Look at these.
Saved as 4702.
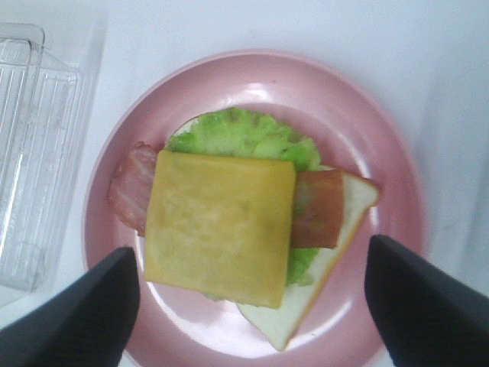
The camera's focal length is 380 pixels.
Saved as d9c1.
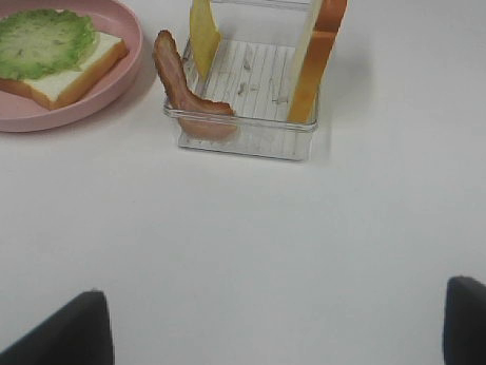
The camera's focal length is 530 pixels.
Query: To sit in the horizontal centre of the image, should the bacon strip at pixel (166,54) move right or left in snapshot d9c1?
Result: right
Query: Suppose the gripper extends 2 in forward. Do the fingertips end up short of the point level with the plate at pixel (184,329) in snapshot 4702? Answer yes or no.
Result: yes
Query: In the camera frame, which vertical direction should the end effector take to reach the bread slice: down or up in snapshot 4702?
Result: down
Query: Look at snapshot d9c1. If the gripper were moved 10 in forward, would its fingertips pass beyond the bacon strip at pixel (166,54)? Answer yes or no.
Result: no
